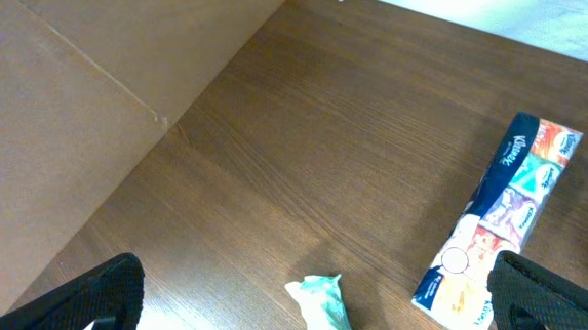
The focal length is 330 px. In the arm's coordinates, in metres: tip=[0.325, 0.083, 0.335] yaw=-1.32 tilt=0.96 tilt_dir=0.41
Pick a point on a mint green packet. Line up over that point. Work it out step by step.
Mint green packet: at (315, 294)
Going straight down, the gripper lands at: (389, 314)
Gap right in the image: about -0.078 m
Gap up in the image: about 0.018 m
Image right, in the arm's axes = (cos(yaw), sin(yaw)) = (cos(-1.32), sin(-1.32)) = (0.248, -0.969)
Image up, in the arm's axes = (-sin(yaw), cos(yaw)) = (0.969, 0.248)
Move = gap right * image right + gap up * image up = -0.078 * (0.248, -0.969) + 0.018 * (0.969, 0.248) = (-0.002, 0.080) m
New position = tip + move = (0.325, 0.083) + (-0.002, 0.080) = (0.323, 0.163) m
Distance to move = sqrt((-0.002)^2 + 0.080^2) = 0.080 m
Lined up to begin with (within 0.02 m)? 0.080 >= 0.02, so no
